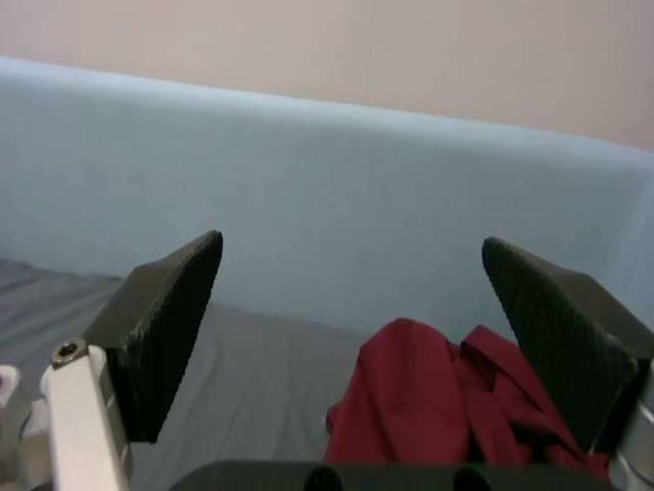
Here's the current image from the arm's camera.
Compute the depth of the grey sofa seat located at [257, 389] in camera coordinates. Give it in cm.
about 49.0 centimetres
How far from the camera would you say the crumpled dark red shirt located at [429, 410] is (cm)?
about 37.9 centimetres
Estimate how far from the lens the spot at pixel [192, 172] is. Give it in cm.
about 67.9 centimetres
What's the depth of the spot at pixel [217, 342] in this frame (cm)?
about 56.8 centimetres
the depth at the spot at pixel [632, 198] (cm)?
about 62.3 centimetres
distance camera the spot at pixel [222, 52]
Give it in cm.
about 78.2 centimetres
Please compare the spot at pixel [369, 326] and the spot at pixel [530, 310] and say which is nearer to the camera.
the spot at pixel [530, 310]
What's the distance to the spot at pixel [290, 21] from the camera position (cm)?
about 75.8 centimetres
